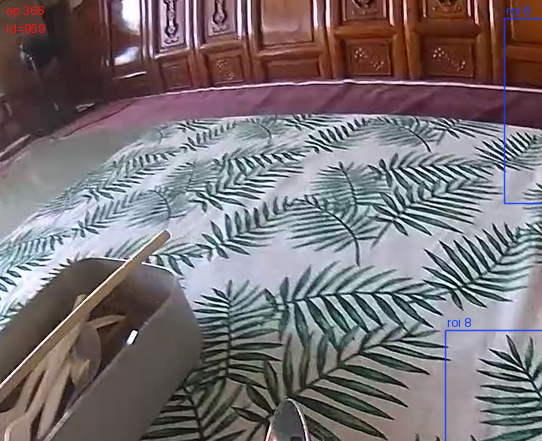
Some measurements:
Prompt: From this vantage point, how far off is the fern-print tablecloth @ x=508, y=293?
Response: approximately 285 millimeters

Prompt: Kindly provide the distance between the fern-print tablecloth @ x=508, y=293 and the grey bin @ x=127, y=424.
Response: approximately 251 millimeters

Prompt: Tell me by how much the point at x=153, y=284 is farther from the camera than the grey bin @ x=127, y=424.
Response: approximately 69 millimeters

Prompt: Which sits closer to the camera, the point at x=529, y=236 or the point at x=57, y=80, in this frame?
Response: the point at x=529, y=236

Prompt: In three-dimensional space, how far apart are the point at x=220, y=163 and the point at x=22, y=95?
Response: approximately 1575 millimeters

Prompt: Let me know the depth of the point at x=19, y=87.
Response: approximately 1751 millimeters

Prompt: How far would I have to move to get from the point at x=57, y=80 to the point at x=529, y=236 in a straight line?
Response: approximately 1920 millimeters

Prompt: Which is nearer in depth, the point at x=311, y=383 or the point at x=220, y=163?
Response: the point at x=311, y=383

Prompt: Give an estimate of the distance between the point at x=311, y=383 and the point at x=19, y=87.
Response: approximately 1953 millimeters

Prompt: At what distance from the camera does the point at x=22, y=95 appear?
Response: approximately 1748 millimeters

